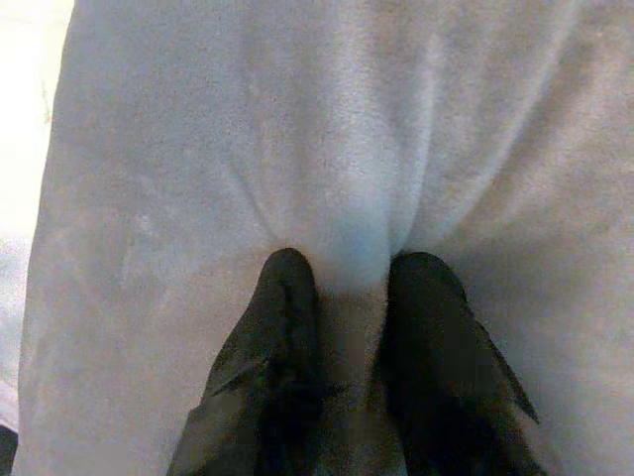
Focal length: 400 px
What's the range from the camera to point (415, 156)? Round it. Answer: Looks like 0.08 m.
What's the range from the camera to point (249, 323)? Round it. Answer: Looks like 0.07 m.
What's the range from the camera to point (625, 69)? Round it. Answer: Looks like 0.07 m.
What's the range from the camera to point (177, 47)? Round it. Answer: Looks like 0.11 m.
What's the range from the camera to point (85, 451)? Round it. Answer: Looks like 0.14 m.
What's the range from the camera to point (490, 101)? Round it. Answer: Looks like 0.08 m.
